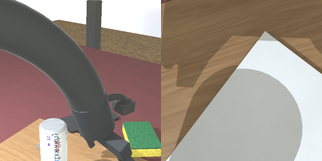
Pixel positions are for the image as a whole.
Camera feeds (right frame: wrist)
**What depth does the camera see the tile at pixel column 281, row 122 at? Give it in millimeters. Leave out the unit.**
140

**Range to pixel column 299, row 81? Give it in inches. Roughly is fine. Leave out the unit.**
5

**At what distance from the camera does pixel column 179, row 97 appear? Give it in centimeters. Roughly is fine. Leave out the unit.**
15

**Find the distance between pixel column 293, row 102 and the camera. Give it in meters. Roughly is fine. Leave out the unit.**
0.14

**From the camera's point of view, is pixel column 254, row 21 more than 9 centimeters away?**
Yes.

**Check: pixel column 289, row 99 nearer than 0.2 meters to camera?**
Yes.

